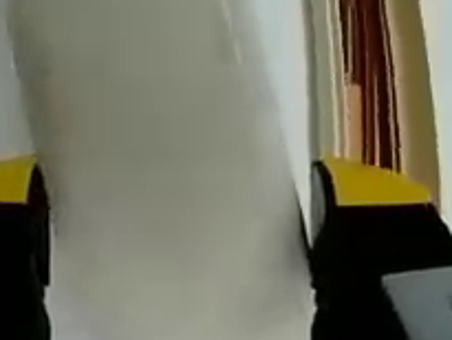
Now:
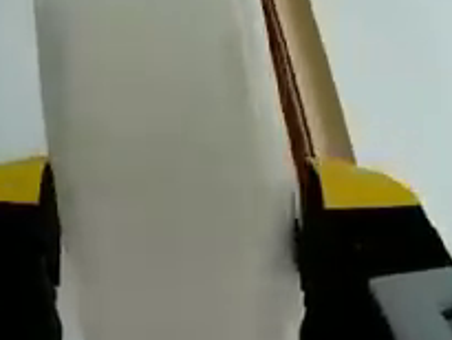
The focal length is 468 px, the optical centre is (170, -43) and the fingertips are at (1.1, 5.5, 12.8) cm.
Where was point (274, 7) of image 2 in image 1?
[388, 45]
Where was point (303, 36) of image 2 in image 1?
[412, 83]
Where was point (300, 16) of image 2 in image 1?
[413, 61]
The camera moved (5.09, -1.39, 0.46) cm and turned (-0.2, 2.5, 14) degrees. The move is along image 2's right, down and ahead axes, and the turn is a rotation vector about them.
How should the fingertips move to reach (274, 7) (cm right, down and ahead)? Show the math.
In image 1: (388, 45)
Lens distortion: too large to triangulate
Depth by eye ≈ 20.1 cm
Right of the camera = (x - centre x) × depth / focal length = (274 - 170) × 20.1 / 468 = 4.5 cm
Down from the camera = (y - centre y) × depth / focal length = (7 - (-43)) × 20.1 / 468 = 2.1 cm
Offset = (right, down, depth) - fingertips = (4.5, 2.1, 20.1) - (1.1, 5.5, 12.8) = (3.4, -3.4, 7.3) cm
Would the fingertips close on that exact spot? no
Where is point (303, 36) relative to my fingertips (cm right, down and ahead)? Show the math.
In image 1: (412, 83)
Lens distortion: too large to triangulate
Depth by eye ≈ 18.7 cm
Right of the camera ≈ 5.5 cm
Down from the camera ≈ 3.3 cm
Offset = (right, down, depth) - fingertips = (5.5, 3.3, 18.7) - (1.1, 5.5, 12.8) = (4.4, -2.2, 5.9) cm
Would the fingertips close on that exact spot? no
